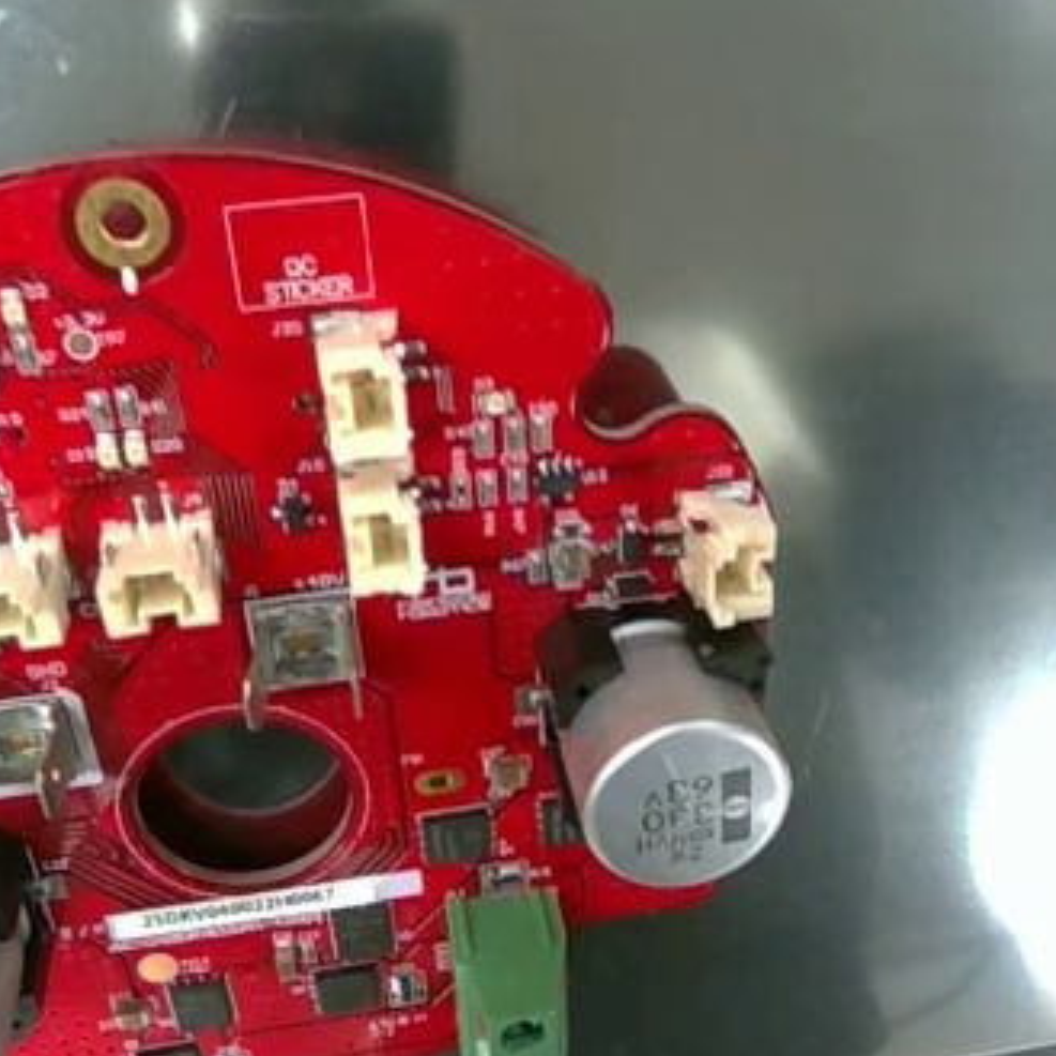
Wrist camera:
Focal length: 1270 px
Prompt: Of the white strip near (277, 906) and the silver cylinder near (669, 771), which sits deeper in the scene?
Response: The white strip.

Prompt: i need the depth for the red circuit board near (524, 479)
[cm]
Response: 9.6 cm.

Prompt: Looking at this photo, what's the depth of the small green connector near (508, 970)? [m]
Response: 0.110 m.

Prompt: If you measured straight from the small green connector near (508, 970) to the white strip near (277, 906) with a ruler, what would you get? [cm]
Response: 2.1 cm.

